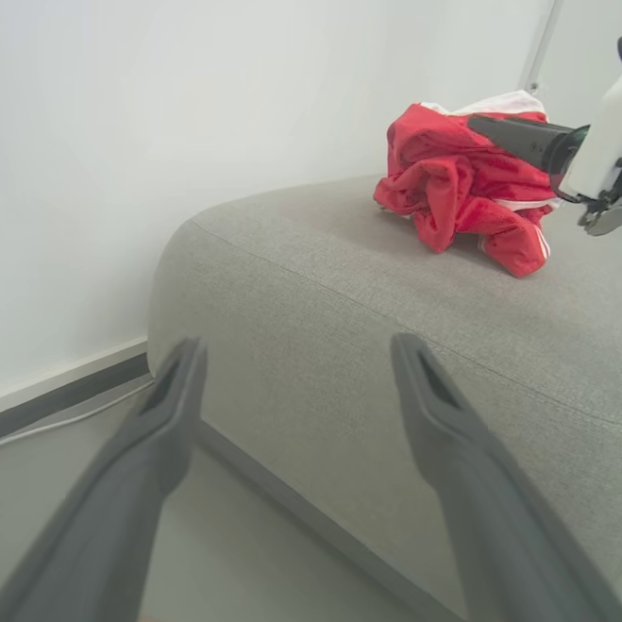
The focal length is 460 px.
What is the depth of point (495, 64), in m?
1.336
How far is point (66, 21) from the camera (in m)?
0.464
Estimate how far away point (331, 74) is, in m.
0.816
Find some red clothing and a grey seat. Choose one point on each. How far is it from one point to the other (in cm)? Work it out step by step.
Red clothing: at (468, 189), depth ≈ 44.5 cm
Grey seat: at (300, 274), depth ≈ 44.5 cm
Gap in the image plane ≈ 18.3 cm
Depth gap = 44.5 - 44.5 = 0.0 cm
Distance = √(gap in the image plane² + depth gap²) = √(18.3² + 0.0²) = 18.3 cm
